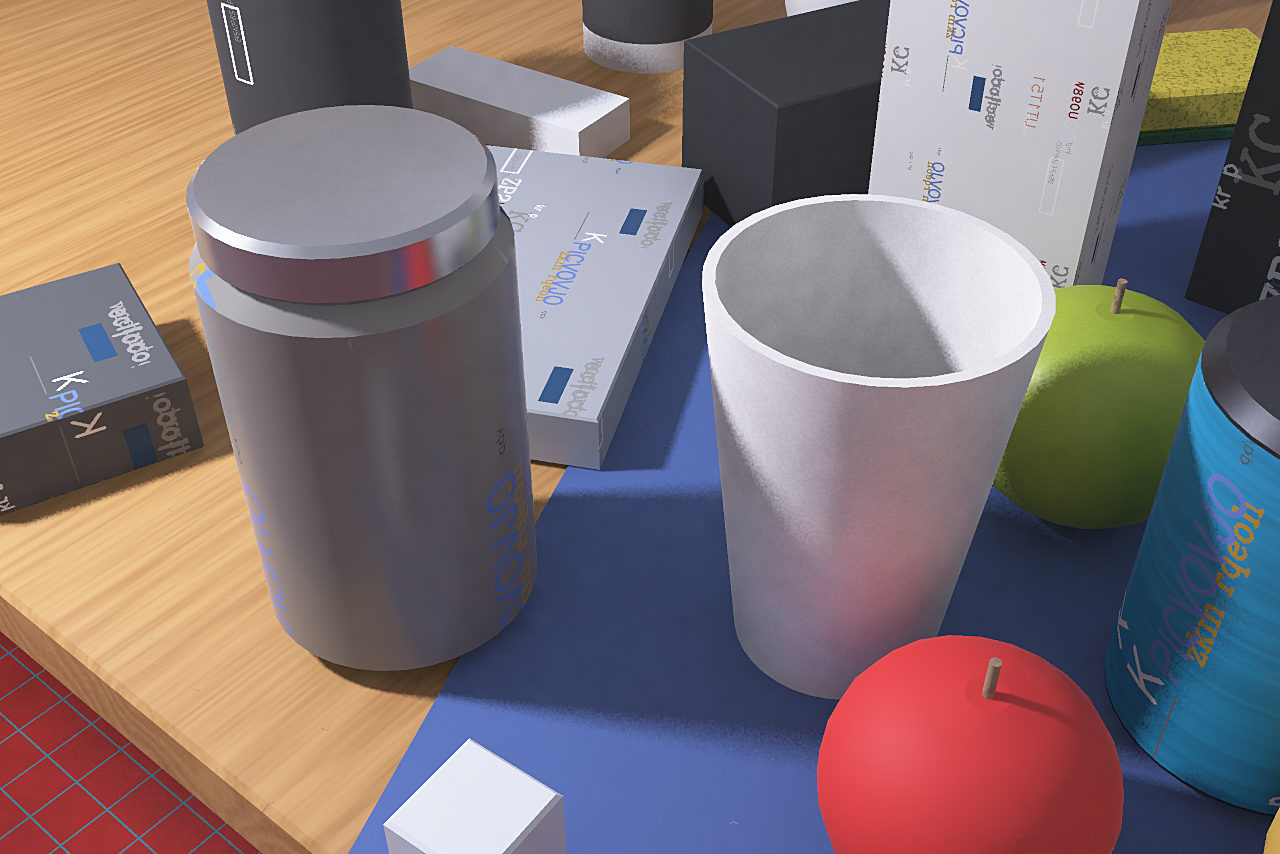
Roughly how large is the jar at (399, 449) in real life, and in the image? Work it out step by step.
Real span ≈ 14.5 cm
Edge pixels: (315, 109), (452, 658)
Span in the image = √((452 - 315)² + (658 - 109)²) = 566 px
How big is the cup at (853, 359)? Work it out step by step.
Real span ≈ 12.8 cm
Edge pixels: (746, 653), (912, 199)
Span in the image = √((912 - 746)² + (653 - 199)²) = 483 px
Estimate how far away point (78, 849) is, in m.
1.057
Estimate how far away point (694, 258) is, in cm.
53.3
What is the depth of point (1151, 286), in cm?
51.7
